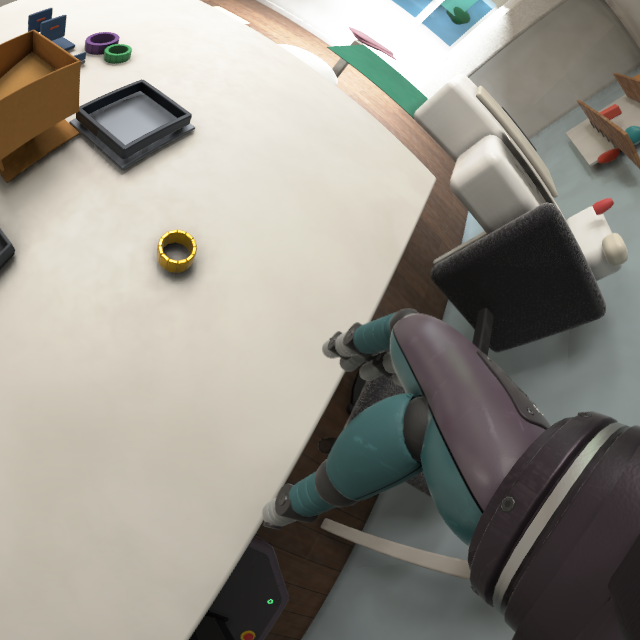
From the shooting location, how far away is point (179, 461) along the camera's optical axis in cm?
30.4

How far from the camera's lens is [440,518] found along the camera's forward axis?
0.950 meters

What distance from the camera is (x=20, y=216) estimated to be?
266mm

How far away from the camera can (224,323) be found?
384 millimetres

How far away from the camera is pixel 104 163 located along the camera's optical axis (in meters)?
0.350

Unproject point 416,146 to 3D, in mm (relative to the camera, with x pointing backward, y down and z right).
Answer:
(-2646, -1674, 931)

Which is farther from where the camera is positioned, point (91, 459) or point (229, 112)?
point (229, 112)

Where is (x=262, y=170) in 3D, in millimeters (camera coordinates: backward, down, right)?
(-496, -256, -98)

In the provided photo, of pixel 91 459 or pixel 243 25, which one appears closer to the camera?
pixel 91 459

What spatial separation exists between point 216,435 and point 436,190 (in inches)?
108.82

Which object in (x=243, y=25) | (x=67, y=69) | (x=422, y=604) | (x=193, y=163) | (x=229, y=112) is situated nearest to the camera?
(x=67, y=69)

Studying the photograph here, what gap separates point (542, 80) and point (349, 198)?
3413mm

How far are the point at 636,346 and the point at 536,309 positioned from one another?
16.85 inches

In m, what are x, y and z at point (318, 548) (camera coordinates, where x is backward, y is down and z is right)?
(-1.072, 0.943, -0.006)

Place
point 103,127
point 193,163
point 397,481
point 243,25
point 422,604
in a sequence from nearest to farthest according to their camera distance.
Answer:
1. point 397,481
2. point 103,127
3. point 193,163
4. point 243,25
5. point 422,604

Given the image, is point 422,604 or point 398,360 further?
point 422,604

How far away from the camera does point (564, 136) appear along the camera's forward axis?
191.2cm

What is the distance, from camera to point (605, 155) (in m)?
1.118

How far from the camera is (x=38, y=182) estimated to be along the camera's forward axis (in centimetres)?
28.8

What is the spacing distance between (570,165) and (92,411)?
2787 millimetres

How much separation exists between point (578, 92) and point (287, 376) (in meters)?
3.861

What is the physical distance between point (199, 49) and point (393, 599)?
69.18 inches

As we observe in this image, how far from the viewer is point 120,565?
0.223m
